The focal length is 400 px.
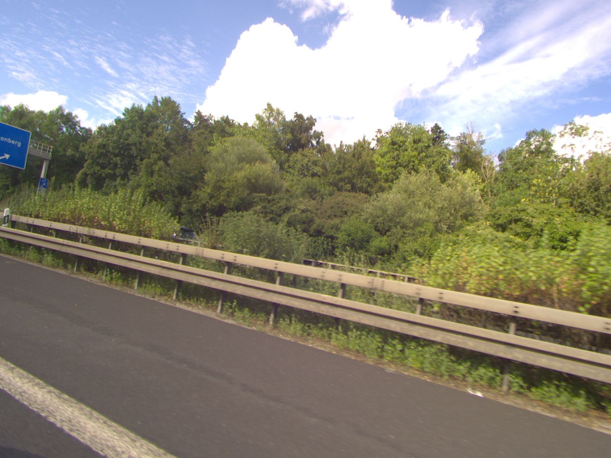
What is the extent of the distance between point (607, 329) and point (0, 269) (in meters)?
11.4

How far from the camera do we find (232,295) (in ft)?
27.4

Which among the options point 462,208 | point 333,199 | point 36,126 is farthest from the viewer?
point 36,126

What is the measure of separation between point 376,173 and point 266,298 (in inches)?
1529

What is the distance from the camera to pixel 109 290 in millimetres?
8080

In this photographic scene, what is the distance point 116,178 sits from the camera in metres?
43.3

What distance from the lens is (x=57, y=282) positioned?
8.25 m

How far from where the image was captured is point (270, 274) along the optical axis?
883 centimetres

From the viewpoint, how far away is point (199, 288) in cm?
921

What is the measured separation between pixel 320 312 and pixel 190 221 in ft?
102

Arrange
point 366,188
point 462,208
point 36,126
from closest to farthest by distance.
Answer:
point 462,208 → point 366,188 → point 36,126

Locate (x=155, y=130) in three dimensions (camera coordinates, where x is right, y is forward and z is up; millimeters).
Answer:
(-16584, 44475, 10495)

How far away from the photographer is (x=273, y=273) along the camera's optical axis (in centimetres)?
900

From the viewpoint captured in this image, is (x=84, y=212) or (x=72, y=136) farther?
(x=72, y=136)

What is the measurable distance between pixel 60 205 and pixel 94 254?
2.54 meters

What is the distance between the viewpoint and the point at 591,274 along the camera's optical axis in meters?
5.10

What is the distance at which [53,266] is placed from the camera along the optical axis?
36.0 ft

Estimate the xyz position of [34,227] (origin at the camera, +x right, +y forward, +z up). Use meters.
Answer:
(-8.30, 12.28, 0.04)

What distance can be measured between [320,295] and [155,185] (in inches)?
1367

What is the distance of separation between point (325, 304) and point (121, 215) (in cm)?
642

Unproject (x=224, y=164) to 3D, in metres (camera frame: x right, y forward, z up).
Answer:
(-6.66, 32.89, 5.11)

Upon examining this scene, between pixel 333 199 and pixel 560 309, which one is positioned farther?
pixel 333 199

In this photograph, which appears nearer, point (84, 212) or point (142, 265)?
point (142, 265)
